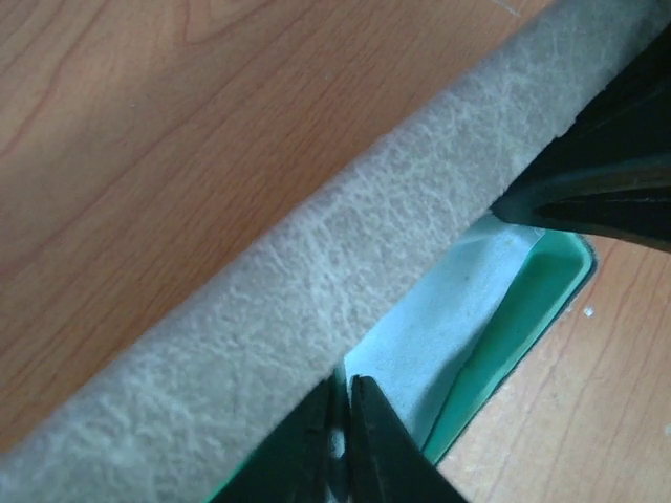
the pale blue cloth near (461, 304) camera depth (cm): 13.7
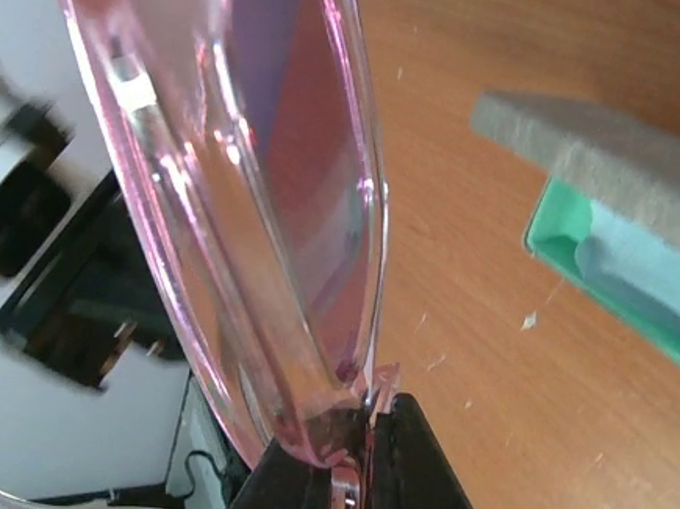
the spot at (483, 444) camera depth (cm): 35.8
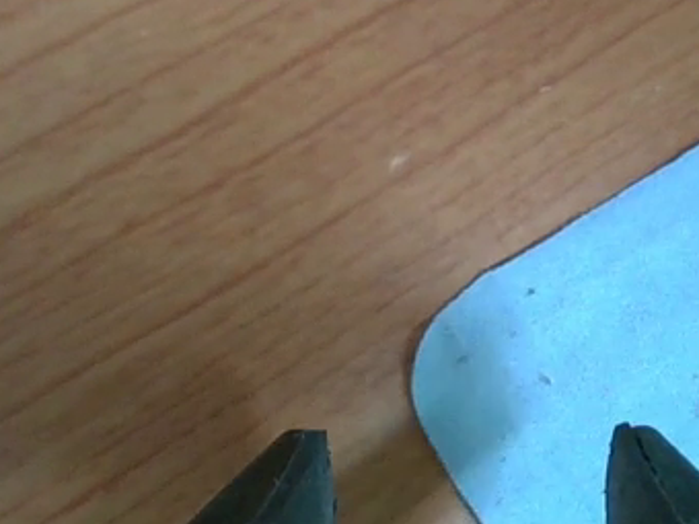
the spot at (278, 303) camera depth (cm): 10.5
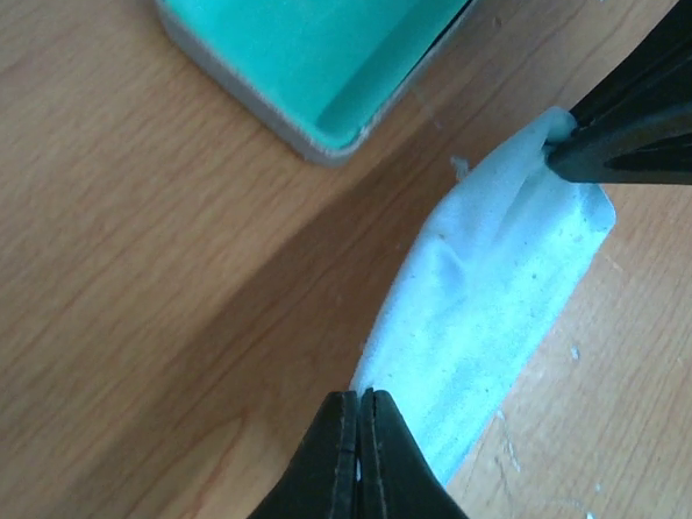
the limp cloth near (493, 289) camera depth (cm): 13.6
